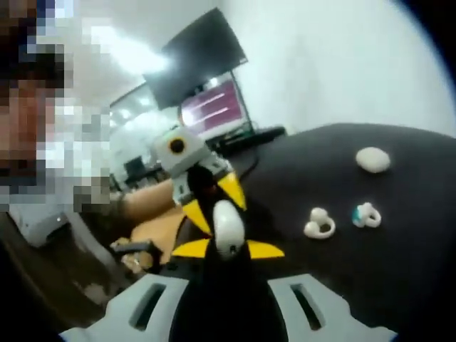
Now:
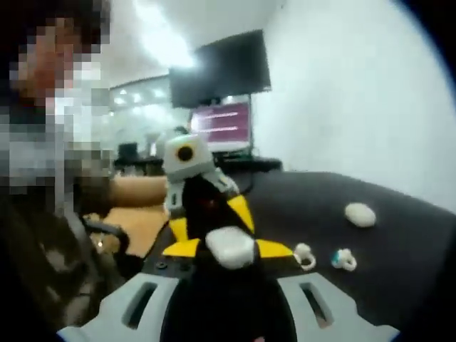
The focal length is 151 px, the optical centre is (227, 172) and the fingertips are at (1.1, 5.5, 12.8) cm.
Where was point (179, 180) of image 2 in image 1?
[181, 173]
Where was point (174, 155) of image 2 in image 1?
[167, 152]
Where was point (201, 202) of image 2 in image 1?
[205, 190]
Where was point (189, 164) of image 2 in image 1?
[184, 156]
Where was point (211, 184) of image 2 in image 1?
[206, 169]
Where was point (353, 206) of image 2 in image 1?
[364, 152]
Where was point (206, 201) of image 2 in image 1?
[209, 187]
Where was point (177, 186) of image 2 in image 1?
[180, 178]
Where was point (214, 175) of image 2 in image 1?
[209, 160]
